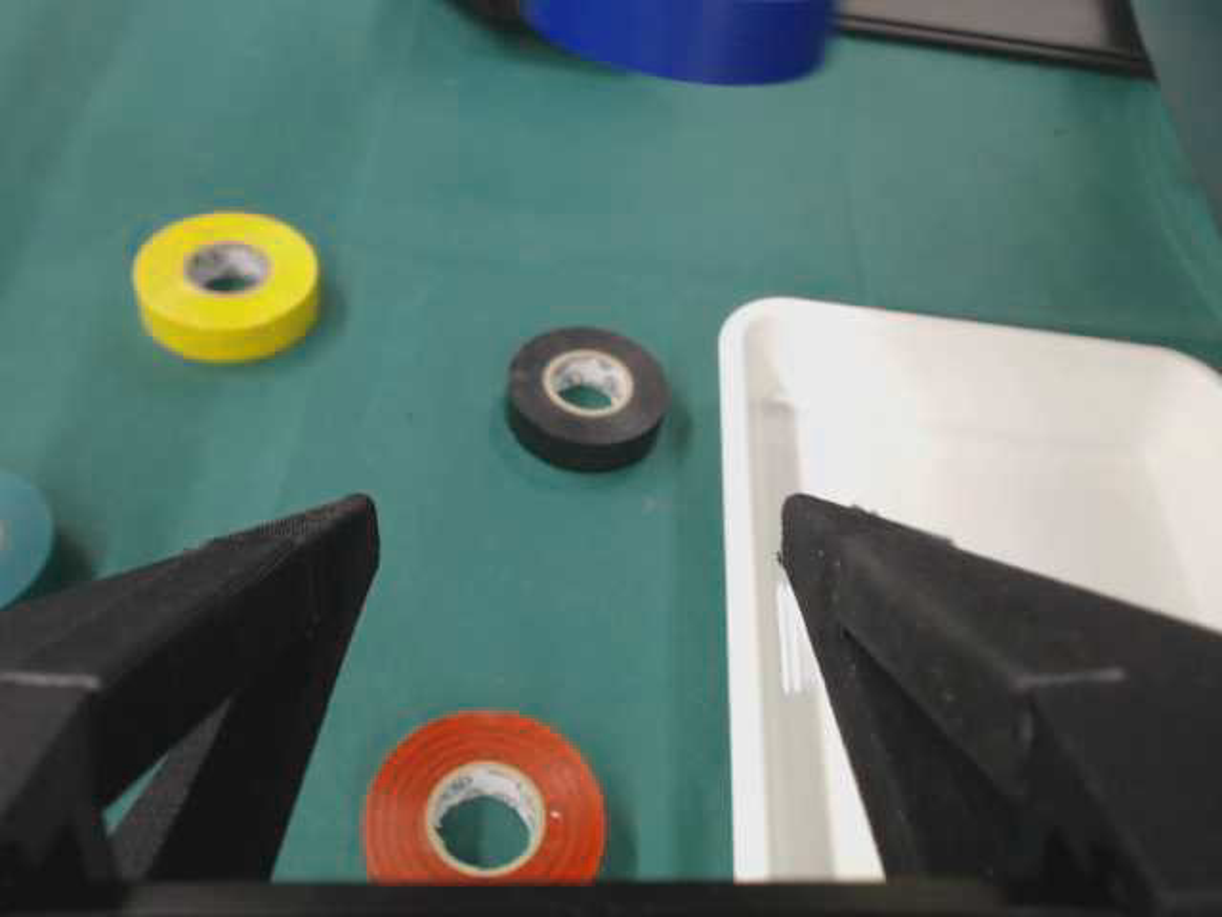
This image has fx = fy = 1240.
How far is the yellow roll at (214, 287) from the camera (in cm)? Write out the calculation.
True span: about 7.1 cm
Opposite edges: (136, 287), (317, 287)
Apparent span = 317 - 136 = 181 px
Depth = focal length * true span / apparent span = 1240 * 7.1 / 181 = 48.6 cm
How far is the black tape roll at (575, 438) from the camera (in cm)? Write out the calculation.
True span: about 6.4 cm
Opposite edges: (508, 398), (669, 398)
Apparent span = 669 - 508 = 161 px
Depth = focal length * true span / apparent span = 1240 * 6.4 / 161 = 49.3 cm
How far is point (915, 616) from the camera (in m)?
0.108
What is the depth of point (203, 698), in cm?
10.3
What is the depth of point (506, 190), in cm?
59.8
